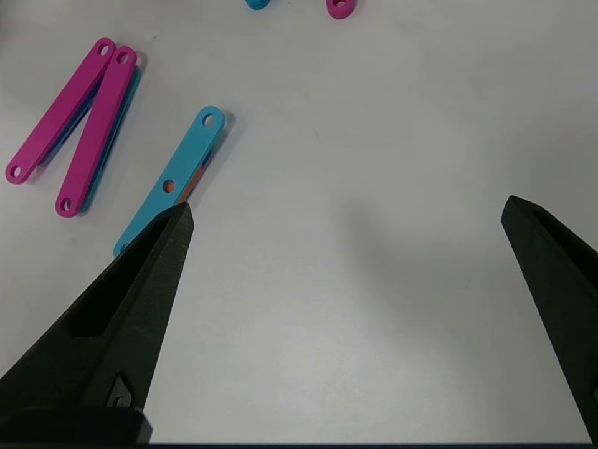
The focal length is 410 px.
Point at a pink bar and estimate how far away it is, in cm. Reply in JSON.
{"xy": [118, 77], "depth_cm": 28.7}
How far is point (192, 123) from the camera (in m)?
0.279
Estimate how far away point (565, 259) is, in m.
0.092
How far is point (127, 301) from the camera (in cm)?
8.5
